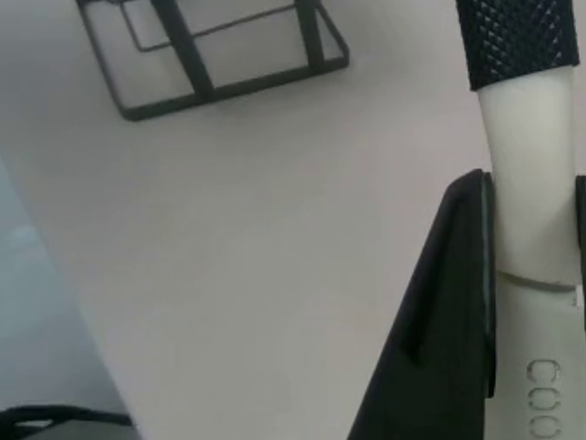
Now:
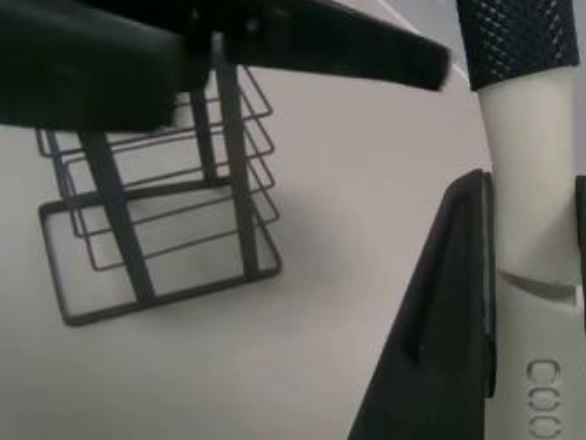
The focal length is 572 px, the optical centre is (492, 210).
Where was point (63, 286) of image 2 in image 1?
[114, 77]
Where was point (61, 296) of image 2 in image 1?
[113, 87]
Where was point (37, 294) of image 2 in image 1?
[89, 86]
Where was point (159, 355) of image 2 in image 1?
[227, 150]
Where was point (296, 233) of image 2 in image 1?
[362, 25]
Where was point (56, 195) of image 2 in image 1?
out of view
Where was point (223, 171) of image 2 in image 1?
out of view
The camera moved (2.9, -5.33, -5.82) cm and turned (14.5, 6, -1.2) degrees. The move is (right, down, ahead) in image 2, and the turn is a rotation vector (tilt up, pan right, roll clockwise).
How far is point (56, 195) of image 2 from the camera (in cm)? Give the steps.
Match in image 1: out of view, so can't triangulate
Depth by eye ≈ 44.2 cm
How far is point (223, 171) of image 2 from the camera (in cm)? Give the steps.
Match in image 1: out of view, so can't triangulate
Depth by eye ≈ 50.4 cm
